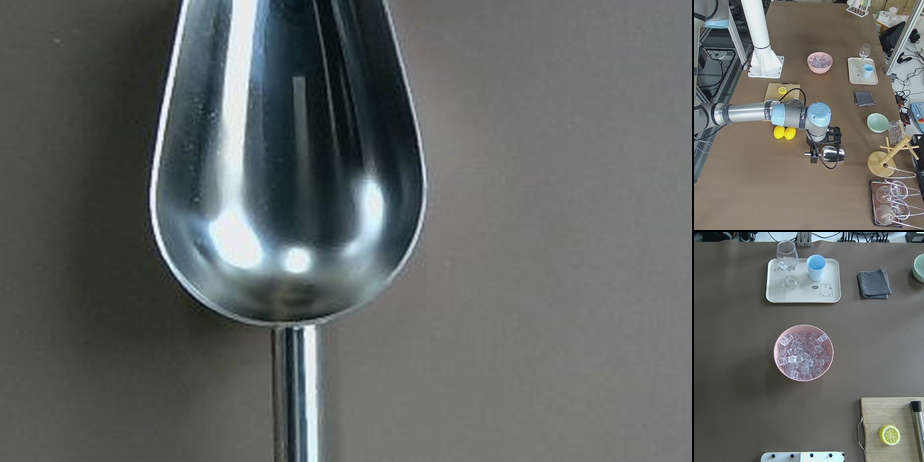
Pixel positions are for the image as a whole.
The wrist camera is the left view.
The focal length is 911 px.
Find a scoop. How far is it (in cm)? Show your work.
Pixel: (288, 174)
Edge pixels: (174, 275), (395, 275)
Size in pixels = 395 - 174 = 221 px
Real size: about 7.7 cm
Distance from the camera = focal length * real size / size in pixels = 911 * 7.7 / 221 = 31.7 cm
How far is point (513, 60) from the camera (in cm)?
35.5
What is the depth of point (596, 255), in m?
0.36
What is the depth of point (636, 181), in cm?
35.7
